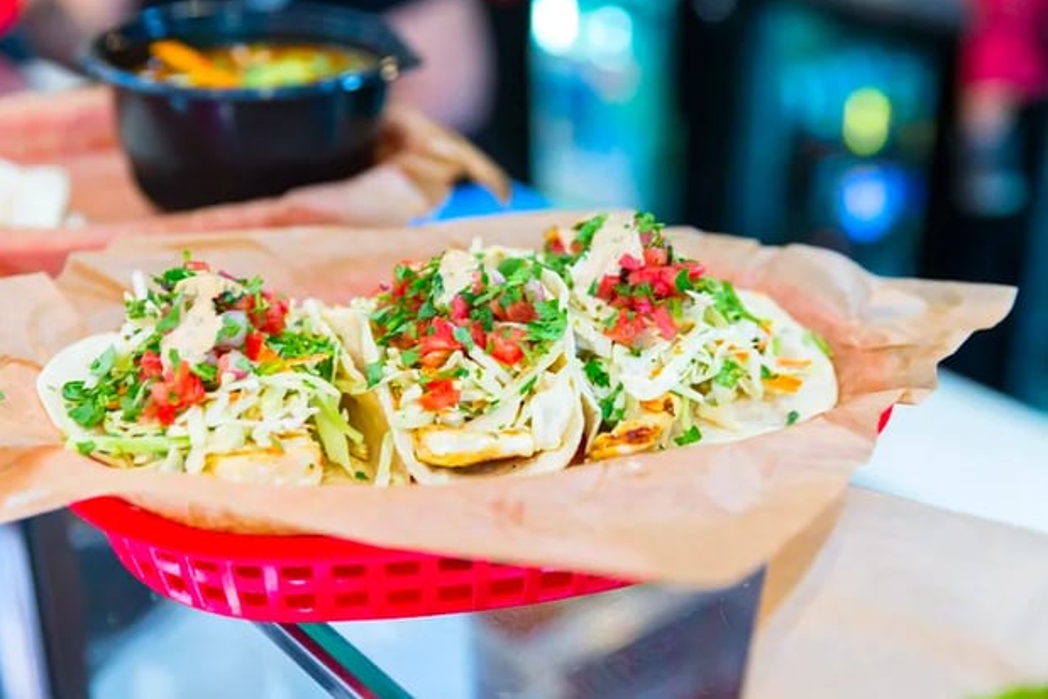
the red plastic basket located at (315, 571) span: 23.4 cm
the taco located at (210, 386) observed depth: 61.4 cm
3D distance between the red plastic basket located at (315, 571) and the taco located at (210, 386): 7.7 cm
